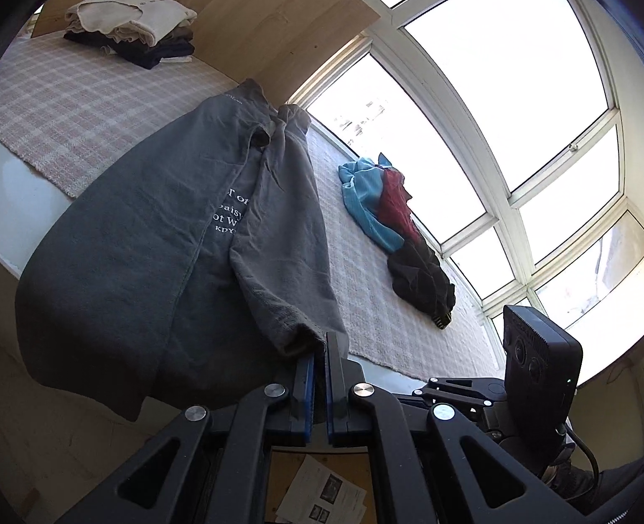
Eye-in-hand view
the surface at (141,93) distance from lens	22.0 centimetres
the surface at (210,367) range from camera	13.4 centimetres
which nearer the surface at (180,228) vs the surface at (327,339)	The surface at (327,339)
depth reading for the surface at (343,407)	7.2 centimetres
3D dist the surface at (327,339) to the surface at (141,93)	37.0 centimetres
